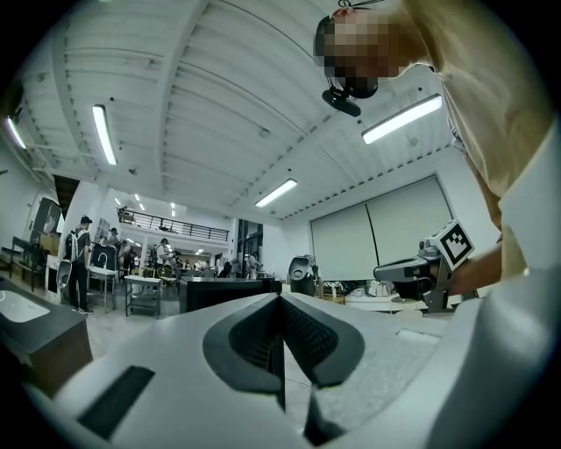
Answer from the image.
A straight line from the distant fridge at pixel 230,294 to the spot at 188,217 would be 5.50 m long.
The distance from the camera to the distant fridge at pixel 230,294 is 0.51 m.
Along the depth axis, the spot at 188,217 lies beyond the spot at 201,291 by 4.29 m.
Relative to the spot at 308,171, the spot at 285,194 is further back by 0.79 m.
